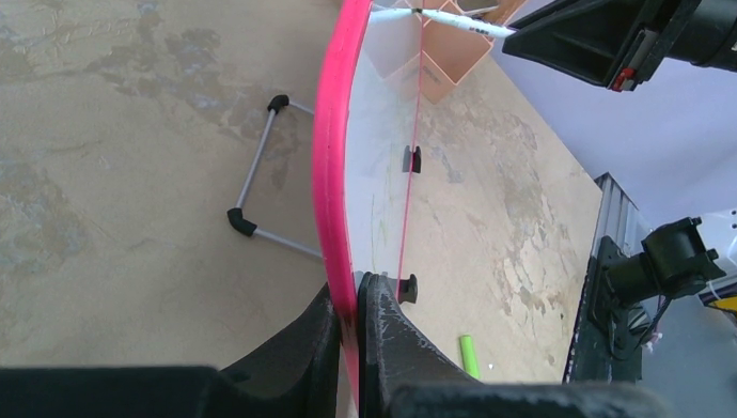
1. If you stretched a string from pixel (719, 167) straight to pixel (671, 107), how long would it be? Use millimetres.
143 millimeters
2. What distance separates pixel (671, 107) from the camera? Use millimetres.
768 millimeters
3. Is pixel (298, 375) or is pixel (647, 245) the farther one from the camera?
pixel (647, 245)
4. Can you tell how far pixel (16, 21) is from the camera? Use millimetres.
327 millimeters
